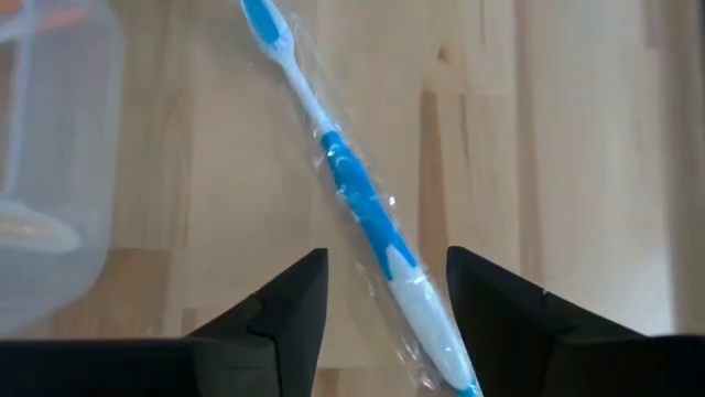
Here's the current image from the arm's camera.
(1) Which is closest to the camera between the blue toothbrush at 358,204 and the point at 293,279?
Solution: the point at 293,279
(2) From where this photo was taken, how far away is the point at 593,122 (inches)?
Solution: 6.3 inches
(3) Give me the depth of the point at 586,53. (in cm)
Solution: 16.3 centimeters
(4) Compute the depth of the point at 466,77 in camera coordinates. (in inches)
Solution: 6.1 inches
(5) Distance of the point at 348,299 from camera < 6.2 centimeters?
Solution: no
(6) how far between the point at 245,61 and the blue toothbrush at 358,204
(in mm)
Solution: 74 millimeters
